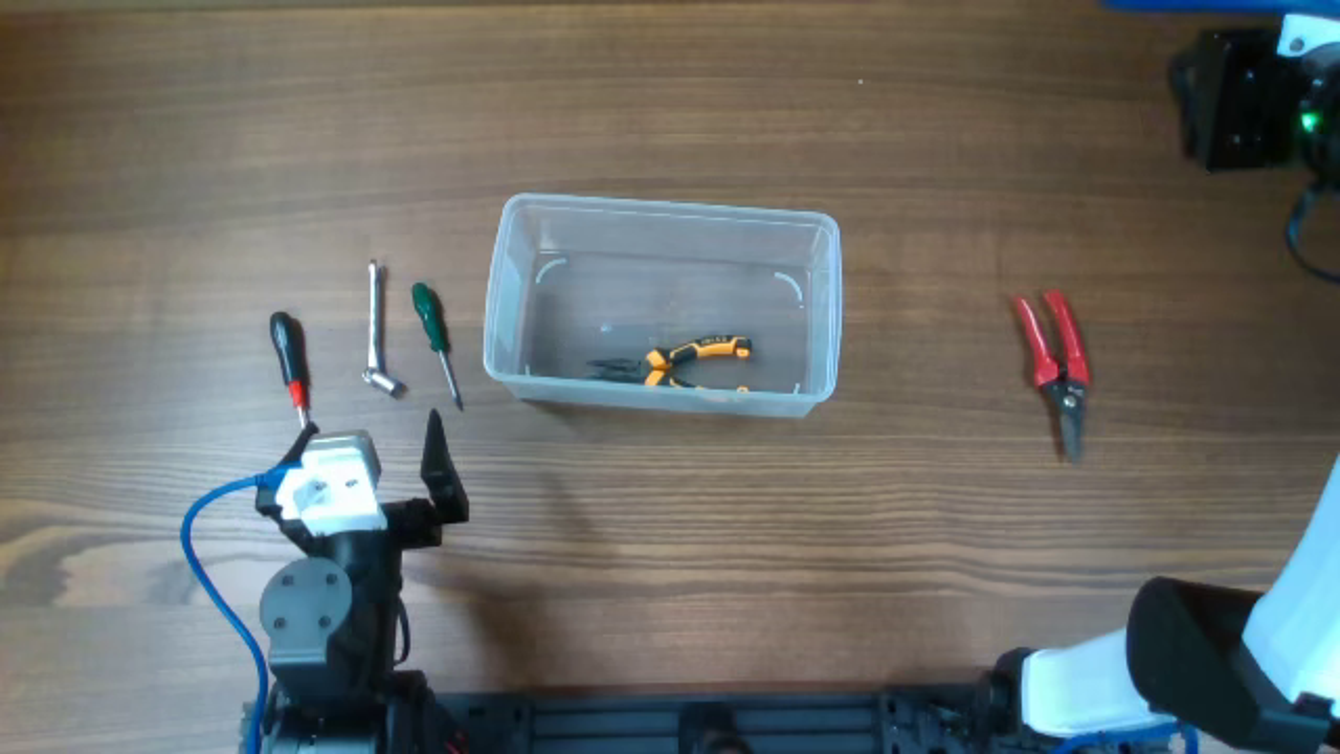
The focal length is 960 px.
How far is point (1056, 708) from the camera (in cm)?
63.8
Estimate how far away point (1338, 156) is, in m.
0.419
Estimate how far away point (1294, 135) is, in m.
0.448
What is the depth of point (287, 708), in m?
0.630
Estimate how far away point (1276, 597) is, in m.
0.417
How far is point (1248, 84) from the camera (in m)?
0.468
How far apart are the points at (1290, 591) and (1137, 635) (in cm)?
10.1
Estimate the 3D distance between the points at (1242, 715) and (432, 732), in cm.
53.2
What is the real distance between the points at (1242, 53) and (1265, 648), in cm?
27.8
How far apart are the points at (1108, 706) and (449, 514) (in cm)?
47.1
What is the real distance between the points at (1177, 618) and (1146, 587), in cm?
3.7
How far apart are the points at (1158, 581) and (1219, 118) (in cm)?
23.4
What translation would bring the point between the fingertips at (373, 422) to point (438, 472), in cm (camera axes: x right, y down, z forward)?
6.7, 3.4, -6.4
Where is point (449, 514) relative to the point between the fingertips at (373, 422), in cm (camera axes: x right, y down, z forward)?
6.6, 7.0, -2.5
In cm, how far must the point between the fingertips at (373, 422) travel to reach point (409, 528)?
10.5
